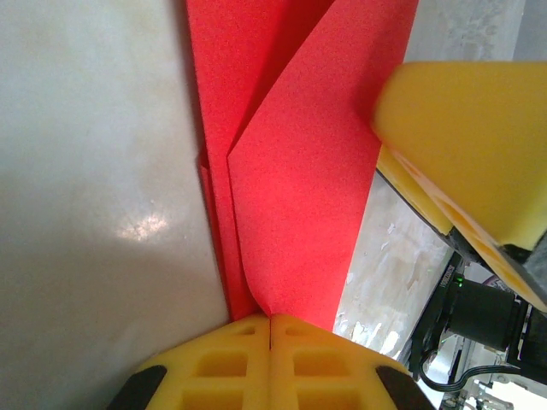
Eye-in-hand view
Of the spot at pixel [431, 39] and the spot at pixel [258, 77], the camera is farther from the spot at pixel [431, 39].
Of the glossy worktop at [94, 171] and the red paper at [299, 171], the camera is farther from the red paper.
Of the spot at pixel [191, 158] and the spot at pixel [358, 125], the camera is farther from the spot at pixel [358, 125].
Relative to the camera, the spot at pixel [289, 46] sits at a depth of 7.2 centimeters.
